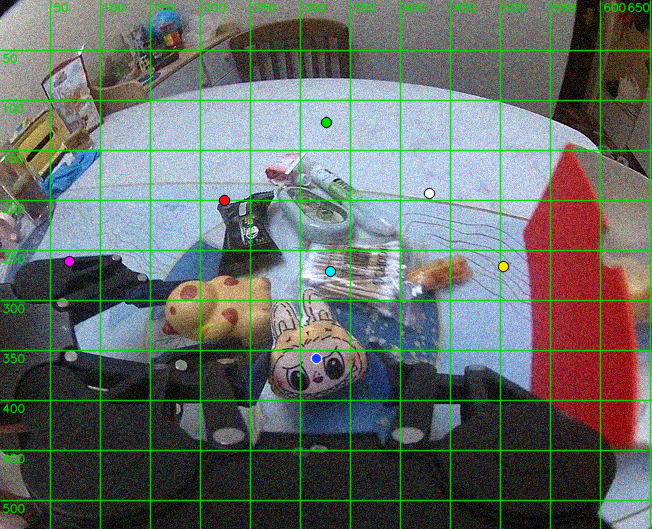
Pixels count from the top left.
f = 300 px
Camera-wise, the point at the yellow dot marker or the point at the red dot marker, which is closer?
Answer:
point at the yellow dot marker
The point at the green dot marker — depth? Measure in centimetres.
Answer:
37.1
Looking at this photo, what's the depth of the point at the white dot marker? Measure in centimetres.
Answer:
28.0
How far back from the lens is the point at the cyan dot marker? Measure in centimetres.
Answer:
21.9
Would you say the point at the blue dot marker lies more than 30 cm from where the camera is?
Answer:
no
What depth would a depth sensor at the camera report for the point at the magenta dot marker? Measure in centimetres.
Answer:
14.8
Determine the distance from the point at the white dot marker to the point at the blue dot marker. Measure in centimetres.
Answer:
22.0
